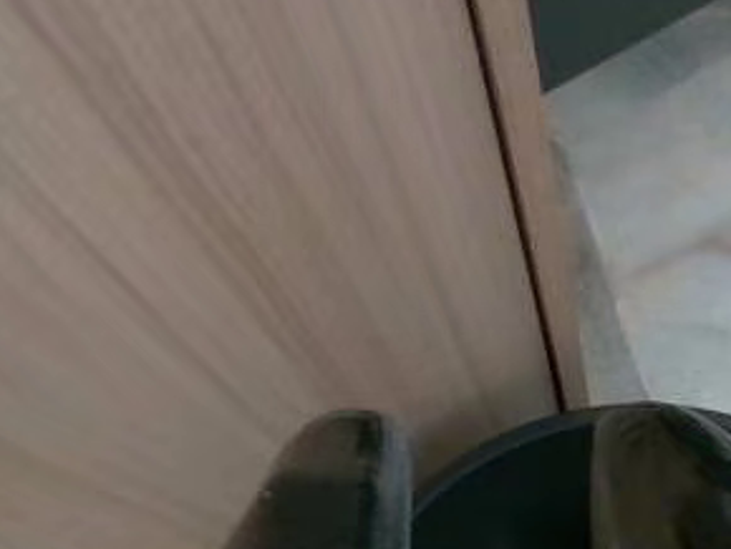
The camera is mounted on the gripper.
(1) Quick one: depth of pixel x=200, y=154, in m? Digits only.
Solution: 0.307
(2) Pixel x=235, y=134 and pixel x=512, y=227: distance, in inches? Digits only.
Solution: 5.9
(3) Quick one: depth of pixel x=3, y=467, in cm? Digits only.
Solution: 38.3
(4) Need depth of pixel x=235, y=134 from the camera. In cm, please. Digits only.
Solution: 30.8
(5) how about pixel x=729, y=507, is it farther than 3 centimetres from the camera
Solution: yes
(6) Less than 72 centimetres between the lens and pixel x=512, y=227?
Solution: yes
